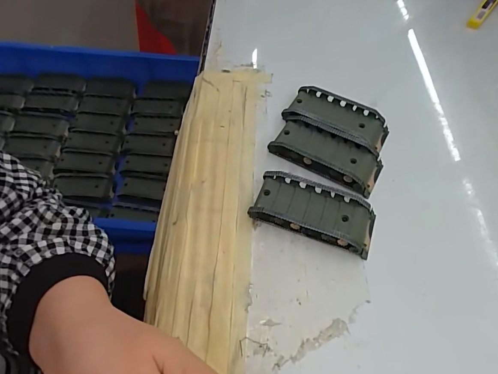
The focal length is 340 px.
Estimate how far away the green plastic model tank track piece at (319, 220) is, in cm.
27.9
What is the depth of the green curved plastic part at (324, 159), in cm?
31.2
